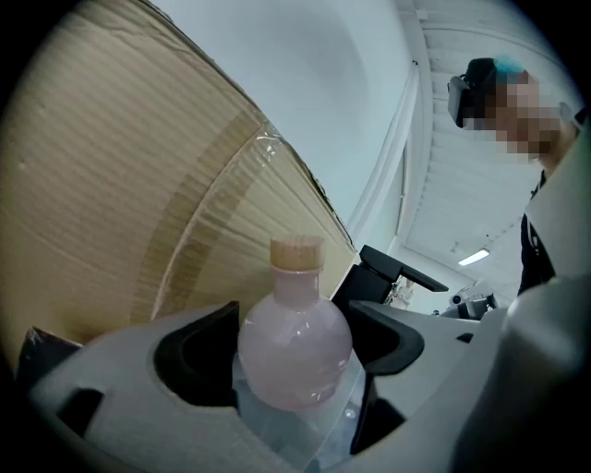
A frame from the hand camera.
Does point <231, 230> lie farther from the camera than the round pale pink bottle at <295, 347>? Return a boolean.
true

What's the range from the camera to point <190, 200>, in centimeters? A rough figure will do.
7 centimeters

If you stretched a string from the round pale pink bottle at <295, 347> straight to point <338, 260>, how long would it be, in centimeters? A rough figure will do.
21 centimeters

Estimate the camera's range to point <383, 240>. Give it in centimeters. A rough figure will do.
206 centimeters

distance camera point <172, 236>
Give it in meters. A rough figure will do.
0.07 meters

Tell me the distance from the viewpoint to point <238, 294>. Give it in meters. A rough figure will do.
0.13 meters

